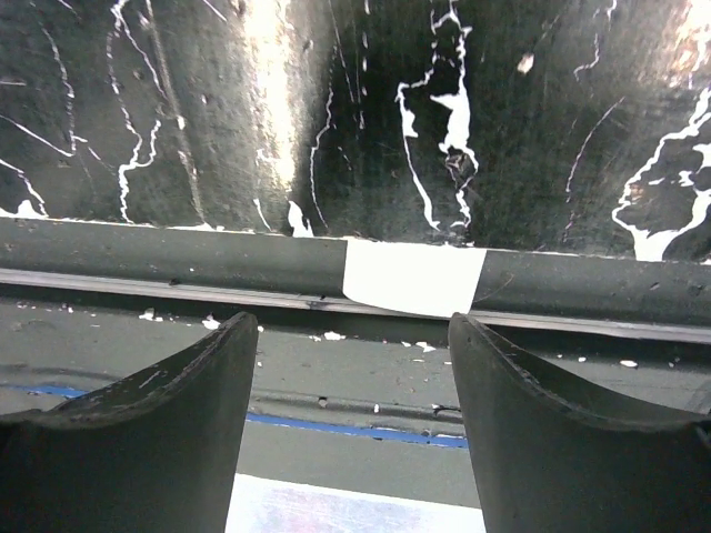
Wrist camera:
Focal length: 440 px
[request] Depth estimate for the spot at pixel [427, 290], please. I need it in centimeters.
[reply] 15.7
[request] Work out how far the spot at pixel [181, 275] is from the camera's viewpoint. I need it in centimeters.
[reply] 16.9
[request] In the actual world, the spot at pixel [311, 40] is how far from the spot at pixel [280, 508]? I need it in centimeters.
[reply] 26.1
[request] Would you say the spot at pixel [280, 508] lies more than 10cm from where the camera is? Return a boolean.
[reply] True
[request] What is the distance between the camera and the spot at pixel [522, 239]? I need it in centimeters.
[reply] 13.1
[request] Tell me how far into the scene the spot at pixel [529, 73] sits, measured from the camera. I need it in centimeters.
[reply] 10.3
